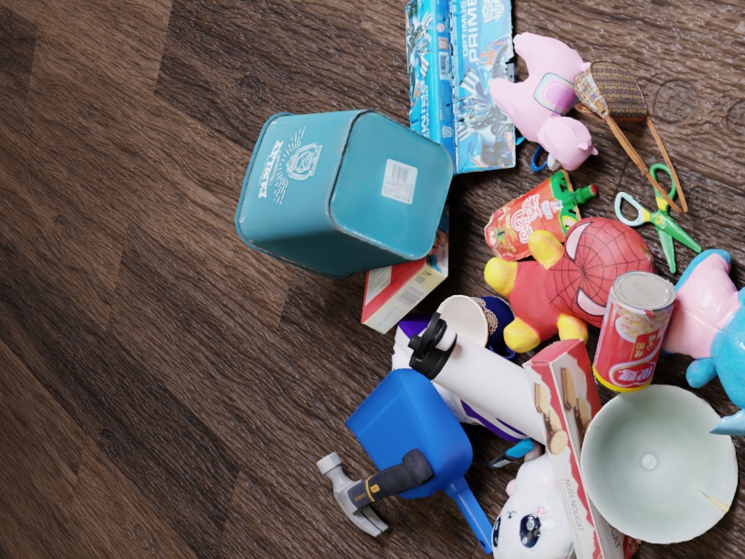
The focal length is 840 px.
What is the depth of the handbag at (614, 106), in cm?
92.3
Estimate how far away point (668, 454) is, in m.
0.903
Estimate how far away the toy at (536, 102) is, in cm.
98.6
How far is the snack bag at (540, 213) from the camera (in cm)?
103.5
